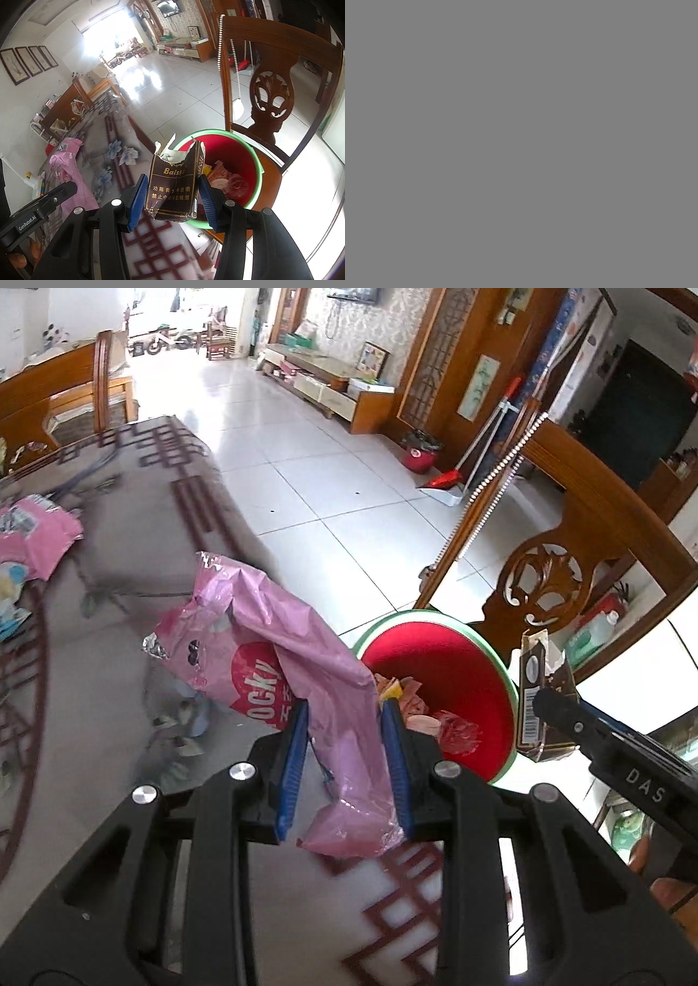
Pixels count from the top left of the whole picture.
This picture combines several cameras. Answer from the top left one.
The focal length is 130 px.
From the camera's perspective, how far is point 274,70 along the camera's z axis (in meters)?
0.246

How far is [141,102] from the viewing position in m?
1.905

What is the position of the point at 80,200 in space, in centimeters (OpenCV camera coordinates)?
(-12.8, 7.7, 14.0)

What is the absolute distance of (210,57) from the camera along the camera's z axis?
200.0 centimetres

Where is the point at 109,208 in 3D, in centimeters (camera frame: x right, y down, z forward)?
(-3.9, 3.9, 6.8)

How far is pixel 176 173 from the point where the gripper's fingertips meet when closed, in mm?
9

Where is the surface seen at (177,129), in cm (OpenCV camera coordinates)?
(4.5, -15.3, 132.5)

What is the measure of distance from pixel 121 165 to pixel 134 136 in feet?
0.334

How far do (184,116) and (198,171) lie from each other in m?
1.322

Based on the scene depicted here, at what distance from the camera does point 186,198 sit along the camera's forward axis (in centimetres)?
10.8

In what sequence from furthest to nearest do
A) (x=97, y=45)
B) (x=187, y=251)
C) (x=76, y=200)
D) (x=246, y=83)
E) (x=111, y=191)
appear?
1. (x=97, y=45)
2. (x=246, y=83)
3. (x=111, y=191)
4. (x=187, y=251)
5. (x=76, y=200)

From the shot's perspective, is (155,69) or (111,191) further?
(155,69)

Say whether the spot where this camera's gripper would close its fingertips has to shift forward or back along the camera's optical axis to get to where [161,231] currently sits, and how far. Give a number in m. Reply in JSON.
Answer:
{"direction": "forward", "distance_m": 0.054}

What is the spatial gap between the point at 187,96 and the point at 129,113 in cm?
88.4

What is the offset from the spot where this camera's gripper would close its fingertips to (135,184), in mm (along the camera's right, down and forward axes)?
(-76, 42, 123)

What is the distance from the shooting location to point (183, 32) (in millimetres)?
2139

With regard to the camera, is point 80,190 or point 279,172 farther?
point 279,172

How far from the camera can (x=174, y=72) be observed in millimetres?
2130

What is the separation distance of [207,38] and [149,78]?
1.367 m

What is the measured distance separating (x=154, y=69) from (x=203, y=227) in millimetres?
3071

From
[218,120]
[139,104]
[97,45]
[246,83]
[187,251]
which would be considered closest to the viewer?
[187,251]

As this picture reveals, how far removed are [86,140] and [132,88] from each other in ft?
7.549

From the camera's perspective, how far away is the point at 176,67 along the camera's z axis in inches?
88.31

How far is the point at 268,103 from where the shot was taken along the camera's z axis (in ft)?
1.091

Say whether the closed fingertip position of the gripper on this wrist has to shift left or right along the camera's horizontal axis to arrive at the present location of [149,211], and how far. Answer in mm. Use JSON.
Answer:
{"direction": "left", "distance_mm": 23}

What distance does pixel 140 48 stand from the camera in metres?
3.785
